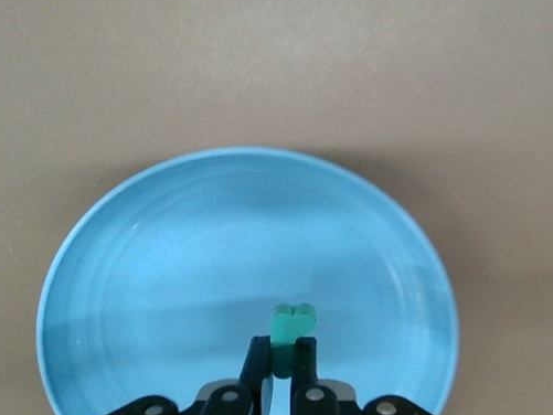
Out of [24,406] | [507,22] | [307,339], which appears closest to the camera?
[307,339]

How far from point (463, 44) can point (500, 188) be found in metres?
0.073

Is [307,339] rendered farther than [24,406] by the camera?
No

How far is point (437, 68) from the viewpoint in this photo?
0.195 metres

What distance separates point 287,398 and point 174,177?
0.420 ft

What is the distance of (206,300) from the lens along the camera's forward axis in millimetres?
219

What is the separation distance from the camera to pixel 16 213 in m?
0.219

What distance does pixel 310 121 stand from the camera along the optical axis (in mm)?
203

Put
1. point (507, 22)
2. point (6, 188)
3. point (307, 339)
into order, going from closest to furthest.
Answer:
point (307, 339)
point (507, 22)
point (6, 188)

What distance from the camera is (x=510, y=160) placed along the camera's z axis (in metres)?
0.203

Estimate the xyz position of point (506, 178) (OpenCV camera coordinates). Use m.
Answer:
(0.115, -0.015, 0.205)

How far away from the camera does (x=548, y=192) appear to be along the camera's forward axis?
0.675 feet

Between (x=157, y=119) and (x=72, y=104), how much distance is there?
4.0cm

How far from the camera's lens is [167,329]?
223 mm

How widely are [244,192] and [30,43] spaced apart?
4.64 inches

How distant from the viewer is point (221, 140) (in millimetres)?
207

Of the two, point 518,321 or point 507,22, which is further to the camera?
point 518,321

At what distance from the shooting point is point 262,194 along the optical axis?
0.203 m

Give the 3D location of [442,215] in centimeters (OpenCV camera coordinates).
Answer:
(8.4, 0.4, 21.1)

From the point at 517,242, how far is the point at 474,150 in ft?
0.178

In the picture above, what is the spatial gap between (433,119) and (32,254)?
209 millimetres

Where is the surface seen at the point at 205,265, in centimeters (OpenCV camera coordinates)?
(-3.5, 2.9, 21.5)
